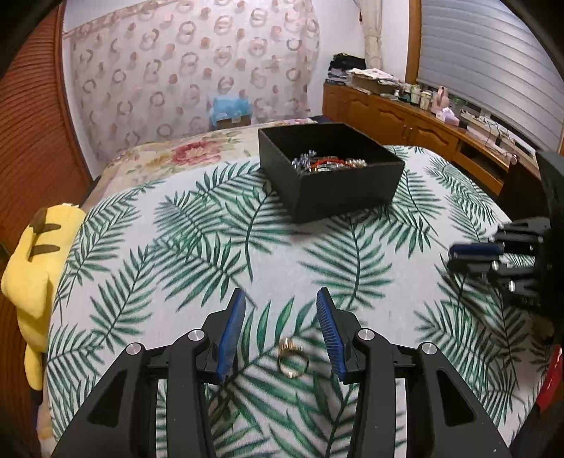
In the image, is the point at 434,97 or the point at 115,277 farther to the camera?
the point at 434,97

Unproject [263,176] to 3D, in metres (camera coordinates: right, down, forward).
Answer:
(-0.024, -0.081, 0.269)

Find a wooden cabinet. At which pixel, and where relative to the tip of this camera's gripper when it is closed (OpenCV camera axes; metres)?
[405, 120], offset (0.864, -0.868, 1.029)

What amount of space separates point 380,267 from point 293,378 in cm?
11.6

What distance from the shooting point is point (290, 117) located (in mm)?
1940

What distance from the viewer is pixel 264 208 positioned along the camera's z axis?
0.737 feet

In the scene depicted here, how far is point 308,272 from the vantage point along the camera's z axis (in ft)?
0.559

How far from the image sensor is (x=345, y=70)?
1.526 meters

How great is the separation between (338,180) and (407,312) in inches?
4.93

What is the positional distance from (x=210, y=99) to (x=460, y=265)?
210.8 cm

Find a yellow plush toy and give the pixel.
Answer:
(32,282)

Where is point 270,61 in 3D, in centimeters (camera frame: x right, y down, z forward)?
(-10.0, -164.0, 148.7)

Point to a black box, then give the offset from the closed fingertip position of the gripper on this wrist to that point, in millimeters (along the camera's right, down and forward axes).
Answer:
(338, 190), offset (52, -80, 60)

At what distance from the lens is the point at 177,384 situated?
5.1 centimetres

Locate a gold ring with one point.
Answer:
[293, 358]

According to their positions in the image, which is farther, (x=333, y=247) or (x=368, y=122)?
(x=368, y=122)

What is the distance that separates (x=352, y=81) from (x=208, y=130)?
1.405 meters

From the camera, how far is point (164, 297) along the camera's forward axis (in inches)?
5.98

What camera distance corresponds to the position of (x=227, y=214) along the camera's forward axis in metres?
0.218

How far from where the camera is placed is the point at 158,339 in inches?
5.01

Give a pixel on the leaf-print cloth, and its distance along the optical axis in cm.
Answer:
(169,247), 18.8 cm

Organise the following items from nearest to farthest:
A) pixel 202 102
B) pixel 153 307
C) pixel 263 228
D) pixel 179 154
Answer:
1. pixel 153 307
2. pixel 263 228
3. pixel 179 154
4. pixel 202 102
